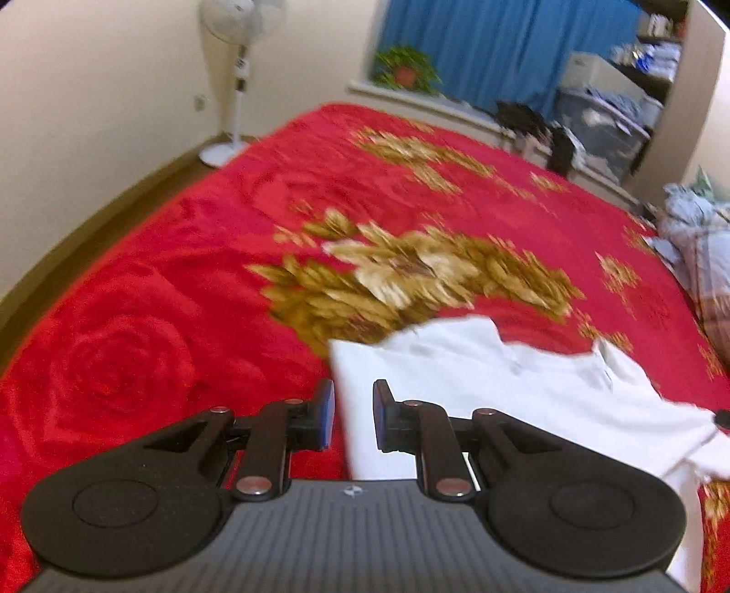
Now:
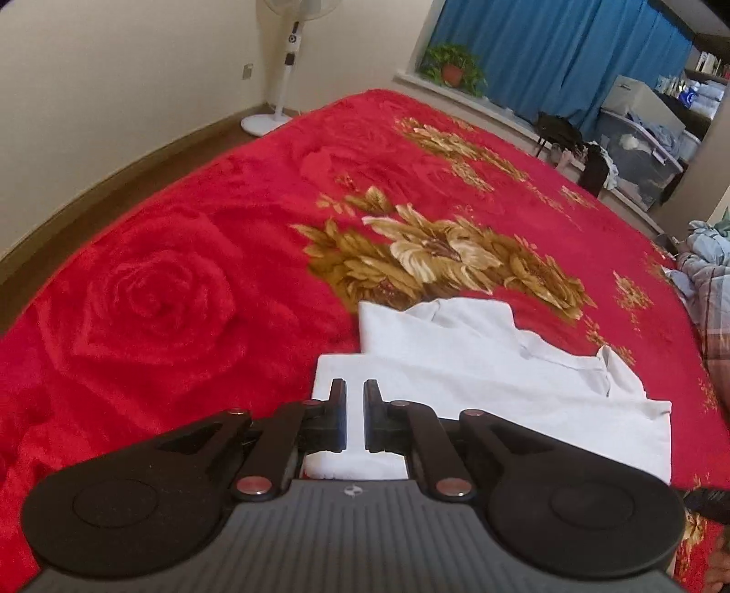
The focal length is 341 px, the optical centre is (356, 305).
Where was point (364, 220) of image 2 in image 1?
[326, 249]
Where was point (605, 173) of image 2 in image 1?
[572, 152]
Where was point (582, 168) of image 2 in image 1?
[548, 151]
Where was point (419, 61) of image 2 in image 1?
[370, 69]
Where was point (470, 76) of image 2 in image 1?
[423, 76]
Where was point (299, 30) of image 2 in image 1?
[247, 54]
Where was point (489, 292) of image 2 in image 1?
[470, 305]
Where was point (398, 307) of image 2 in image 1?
[372, 342]
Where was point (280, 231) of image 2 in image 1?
[237, 276]
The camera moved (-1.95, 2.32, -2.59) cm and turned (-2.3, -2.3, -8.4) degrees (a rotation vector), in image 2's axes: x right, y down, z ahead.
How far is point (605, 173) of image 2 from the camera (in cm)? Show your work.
In image 1: (572, 152)
Lens distortion: too large to triangulate
Depth ≈ 148.5 cm
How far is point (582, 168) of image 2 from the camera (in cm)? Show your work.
In image 1: (548, 151)
Lens distortion: too large to triangulate
Depth ≈ 156.7 cm
